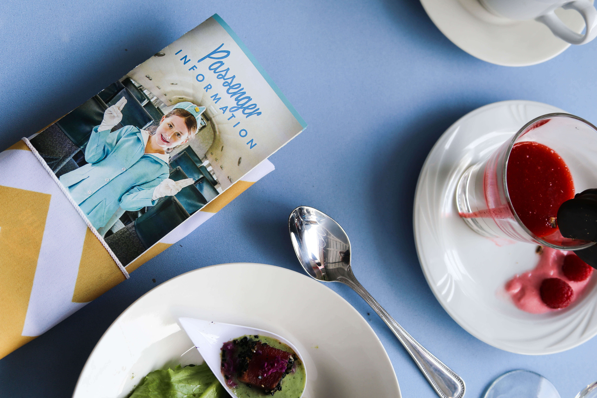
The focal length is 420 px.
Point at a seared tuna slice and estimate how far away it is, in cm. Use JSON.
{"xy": [264, 367], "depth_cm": 26.4}
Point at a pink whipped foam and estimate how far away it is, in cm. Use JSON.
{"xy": [534, 279], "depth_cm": 29.9}
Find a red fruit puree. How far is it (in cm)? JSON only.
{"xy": [537, 185], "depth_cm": 26.2}
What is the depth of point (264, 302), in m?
0.266
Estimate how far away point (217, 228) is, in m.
0.291
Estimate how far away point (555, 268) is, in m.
0.302
